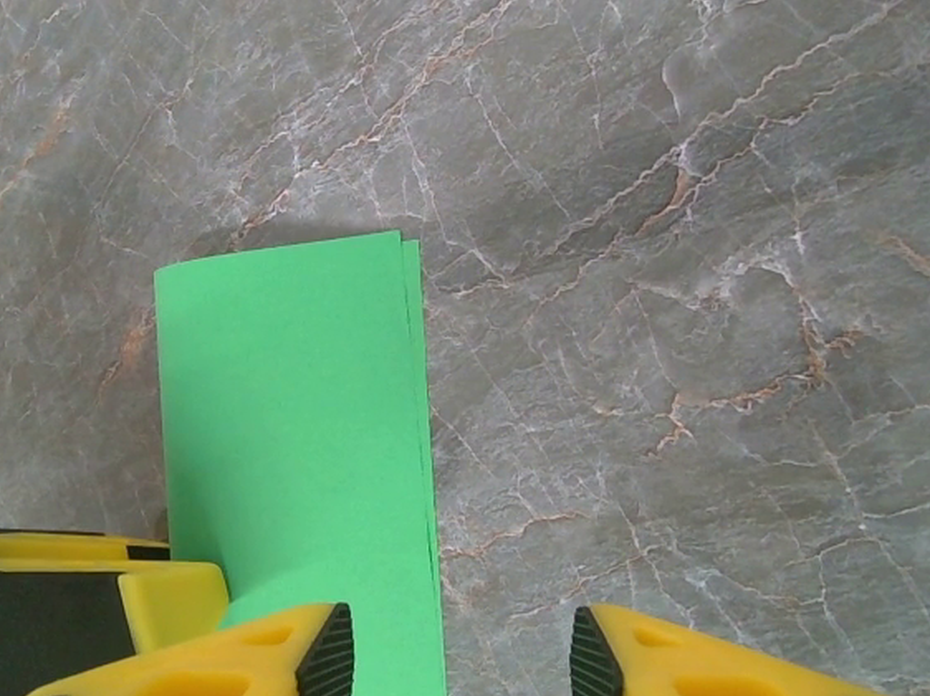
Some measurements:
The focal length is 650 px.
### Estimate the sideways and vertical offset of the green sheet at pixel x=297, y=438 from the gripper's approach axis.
It's 4.9 cm left and 2.6 cm down.

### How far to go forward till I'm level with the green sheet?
About 9.9 cm.

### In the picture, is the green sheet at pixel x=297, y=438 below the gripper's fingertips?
No.

